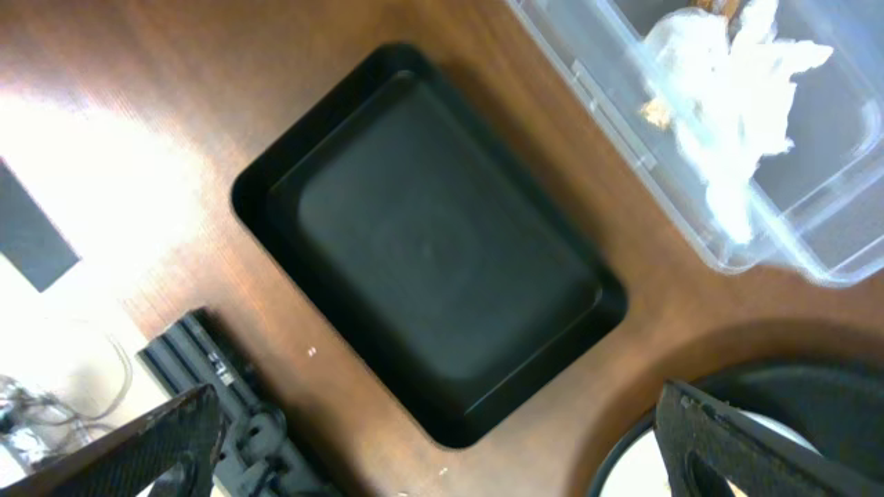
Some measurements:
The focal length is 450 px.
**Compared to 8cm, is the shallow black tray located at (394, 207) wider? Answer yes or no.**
Yes

